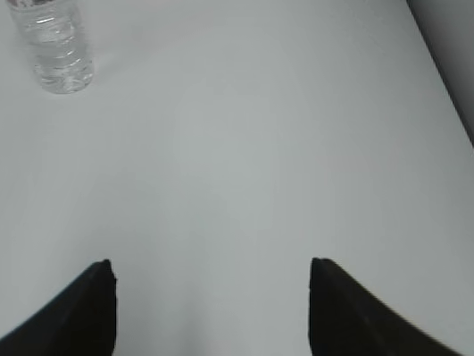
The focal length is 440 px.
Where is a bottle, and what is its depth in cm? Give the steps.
Location: (49, 26)
Opposite edges: (28, 49), (84, 34)
Apparent span = √((84 − 28)² + (49 − 34)²) = 58 px
True span ≈ 5.8 cm
Distance from the camera = focal length × true span ÷ apparent span = 440 × 5.8 ÷ 58 = 44.0 cm
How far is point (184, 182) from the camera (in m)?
0.415
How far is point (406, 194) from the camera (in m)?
0.415
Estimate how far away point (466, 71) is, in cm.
49.4
